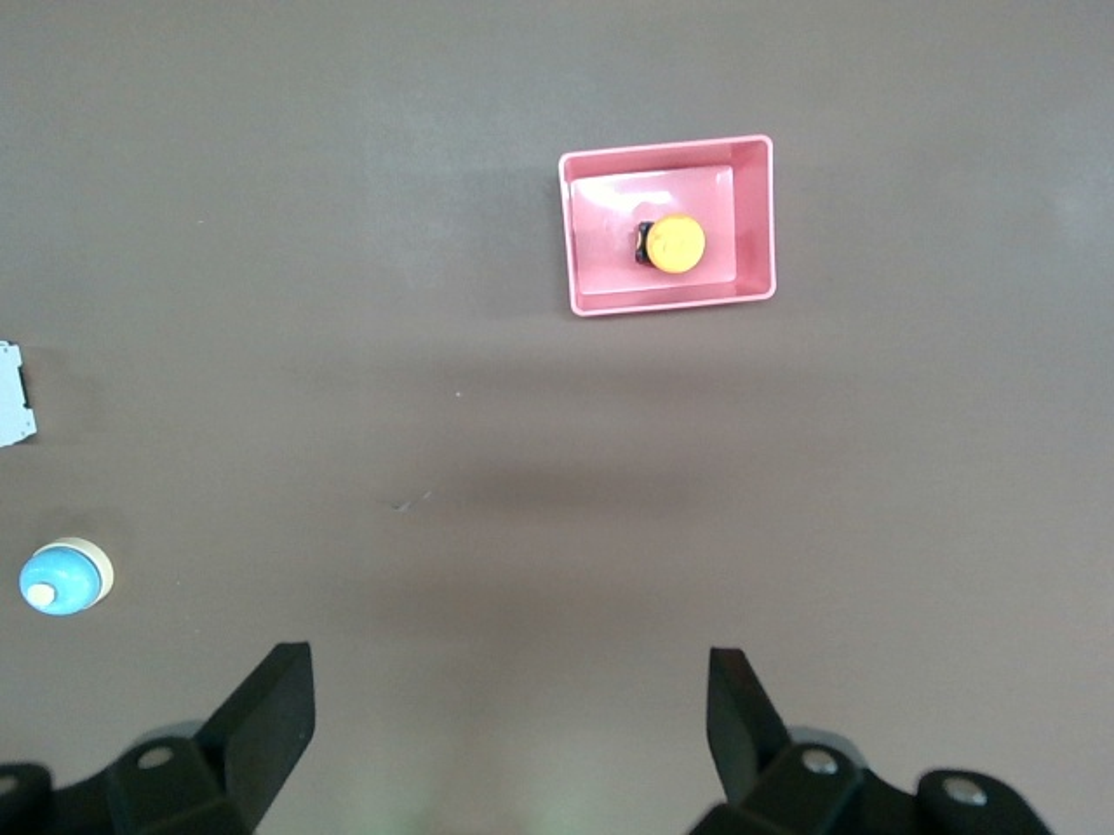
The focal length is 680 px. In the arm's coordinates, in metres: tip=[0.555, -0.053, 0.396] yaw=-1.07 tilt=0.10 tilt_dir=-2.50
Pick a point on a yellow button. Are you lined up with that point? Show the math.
Yellow button: at (674, 242)
Where the gripper would land: (536, 391)
Offset right in the picture ≈ 0.095 m
Offset up in the picture ≈ 0.112 m
Picture right, in the arm's axes = (cos(yaw), sin(yaw)) = (cos(-1.07), sin(-1.07)) = (0.480, -0.877)
Picture up, in the arm's axes = (-sin(yaw), cos(yaw)) = (0.877, 0.480)
Move = offset right × picture right + offset up × picture up = 0.095 × (0.480, -0.877) + 0.112 × (0.877, 0.480) = (0.144, -0.030) m
Target = tip + move = (0.555, -0.053) + (0.144, -0.030) = (0.699, -0.083) m
Length of the move = √(0.144² + (-0.030)²) = 0.147 m
Lined up (within 0.02 m)? 0.147 ≥ 0.02, so no
